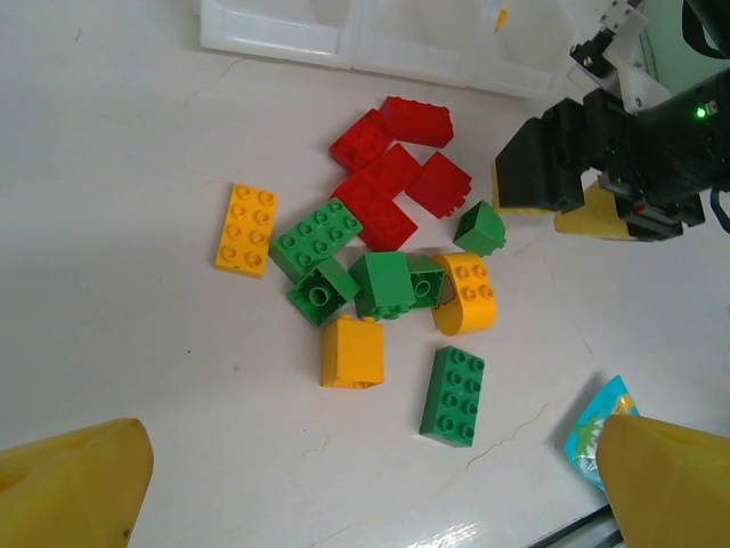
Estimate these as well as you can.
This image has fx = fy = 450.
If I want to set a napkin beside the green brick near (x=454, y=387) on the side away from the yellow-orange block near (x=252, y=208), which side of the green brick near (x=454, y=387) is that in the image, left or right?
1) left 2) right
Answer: 2
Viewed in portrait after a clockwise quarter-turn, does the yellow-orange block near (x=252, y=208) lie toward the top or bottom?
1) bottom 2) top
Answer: 2
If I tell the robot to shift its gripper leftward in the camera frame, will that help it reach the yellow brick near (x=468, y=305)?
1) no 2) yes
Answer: 1
